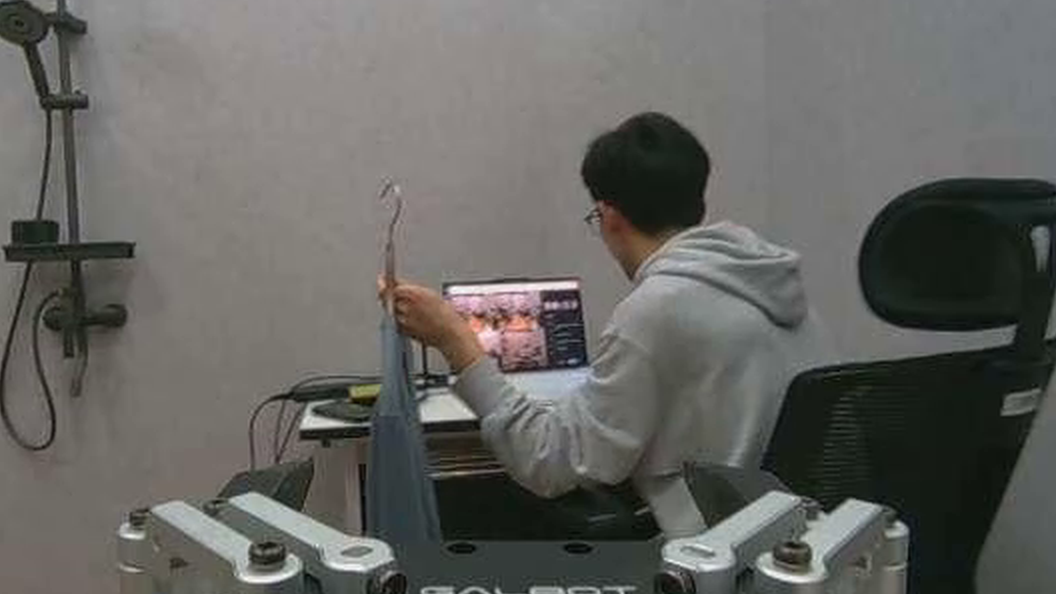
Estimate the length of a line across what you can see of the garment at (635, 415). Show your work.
Real size ≈ 47.4 cm
Edges: (526, 485), (808, 306)
Size in pixels = √((808 − 526)² + (485 − 306)²) = 334 px
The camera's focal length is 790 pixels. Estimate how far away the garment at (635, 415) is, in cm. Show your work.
Depth = focal length × real size ÷ size in pixels = 790 × 47.4 ÷ 334 = 112.1 cm
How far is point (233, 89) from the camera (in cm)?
201.1
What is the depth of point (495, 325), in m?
1.910
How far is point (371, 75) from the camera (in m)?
2.049
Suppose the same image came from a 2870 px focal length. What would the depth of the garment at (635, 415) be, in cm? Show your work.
Depth = focal length × real size ÷ size in pixels = 2870 × 47.4 ÷ 334 = 407.3 cm
